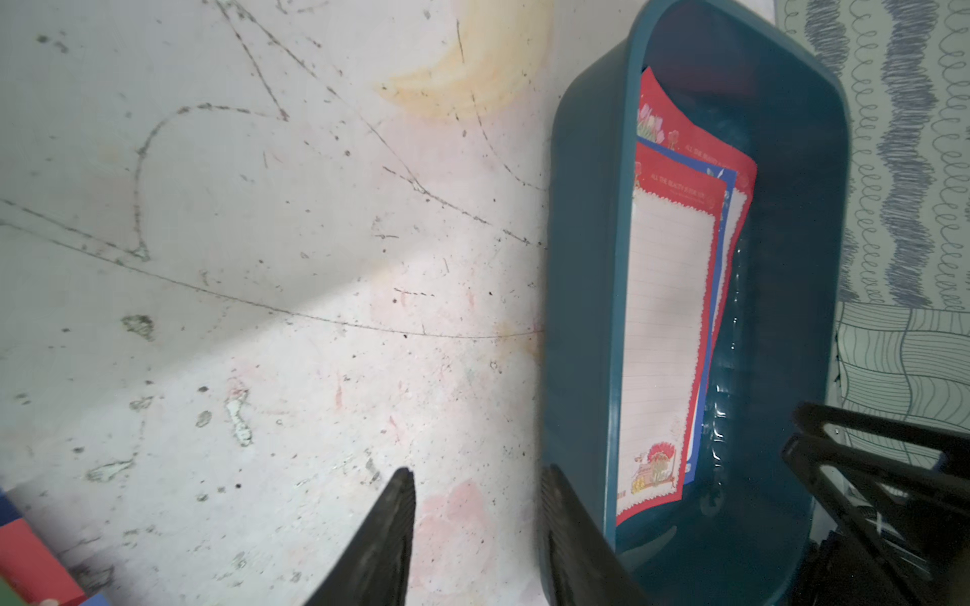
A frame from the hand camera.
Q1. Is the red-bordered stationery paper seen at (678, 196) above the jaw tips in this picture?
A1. Yes.

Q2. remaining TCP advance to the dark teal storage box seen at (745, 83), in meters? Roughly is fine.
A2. 0.20 meters forward.

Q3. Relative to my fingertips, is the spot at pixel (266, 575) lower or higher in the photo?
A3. The spot at pixel (266, 575) is lower in the photo.

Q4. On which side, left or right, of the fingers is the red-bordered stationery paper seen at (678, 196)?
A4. Should be right.

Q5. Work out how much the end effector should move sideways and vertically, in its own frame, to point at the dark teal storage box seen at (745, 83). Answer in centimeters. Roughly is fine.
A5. You'd move 18 centimeters to the right and 10 centimeters up.

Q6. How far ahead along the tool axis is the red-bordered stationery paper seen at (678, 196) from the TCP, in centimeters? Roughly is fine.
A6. Looks like 20 centimeters.

